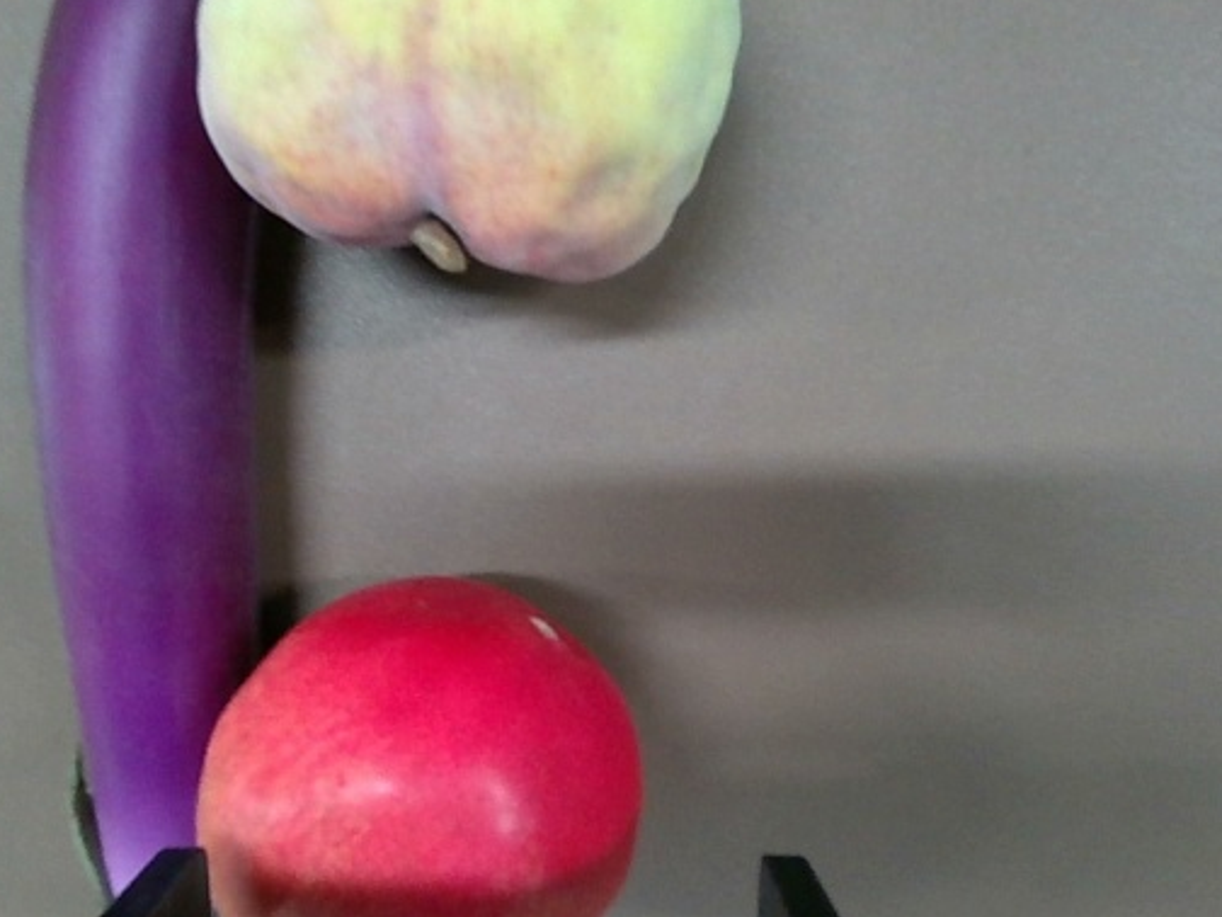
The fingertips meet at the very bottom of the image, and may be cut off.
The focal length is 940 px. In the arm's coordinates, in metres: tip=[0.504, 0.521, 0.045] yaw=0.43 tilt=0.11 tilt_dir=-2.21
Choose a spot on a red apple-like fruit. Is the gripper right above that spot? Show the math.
Red apple-like fruit: at (420, 784)
Spot straight below the gripper: (492, 876)
Error right in the image ≈ -0.009 m
Error up in the image ≈ 0.024 m
Image right, in the arm's axes = (cos(yaw), sin(yaw)) = (cos(0.43), sin(0.43)) = (0.909, 0.417)
Image up, in the arm's axes = (-sin(yaw), cos(yaw)) = (-0.417, 0.909)
Move = error right × image right + error up × image up = -0.009 × (0.909, 0.417) + 0.024 × (-0.417, 0.909) = (-0.018, 0.018) m
New position = tip + move = (0.504, 0.521) + (-0.018, 0.018) = (0.486, 0.539) m
Length of the move = √((-0.018)² + 0.018²) = 0.025 m
Lined up (within 0.02 m)? 0.025 ≥ 0.02, so no
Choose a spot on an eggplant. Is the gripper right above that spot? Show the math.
Eggplant: at (139, 435)
Spot straight below the gripper: (492, 876)
Error right in the image ≈ -0.065 m
Error up in the image ≈ 0.077 m
Image right, in the arm's axes = (cos(yaw), sin(yaw)) = (cos(0.43), sin(0.43)) = (0.909, 0.417)
Image up, in the arm's axes = (-sin(yaw), cos(yaw)) = (-0.417, 0.909)
Move = error right × image right + error up × image up = -0.065 × (0.909, 0.417) + 0.077 × (-0.417, 0.909) = (-0.091, 0.043) m
New position = tip + move = (0.504, 0.521) + (-0.091, 0.043) = (0.413, 0.564) m
Length of the move = √((-0.091)² + 0.043²) = 0.101 m
Lined up (within 0.02 m)? 0.101 ≥ 0.02, so no
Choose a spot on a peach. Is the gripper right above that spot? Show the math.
Peach: at (469, 95)
Spot straight below the gripper: (492, 876)
Error right in the image ≈ 0.003 m
Error up in the image ≈ 0.122 m
Image right, in the arm's axes = (cos(yaw), sin(yaw)) = (cos(0.43), sin(0.43)) = (0.909, 0.417)
Image up, in the arm's axes = (-sin(yaw), cos(yaw)) = (-0.417, 0.909)
Move = error right × image right + error up × image up = 0.003 × (0.909, 0.417) + 0.122 × (-0.417, 0.909) = (-0.048, 0.112) m
New position = tip + move = (0.504, 0.521) + (-0.048, 0.112) = (0.456, 0.633) m
Length of the move = √((-0.048)² + 0.112²) = 0.122 m
Lined up (within 0.02 m)? 0.122 ≥ 0.02, so no
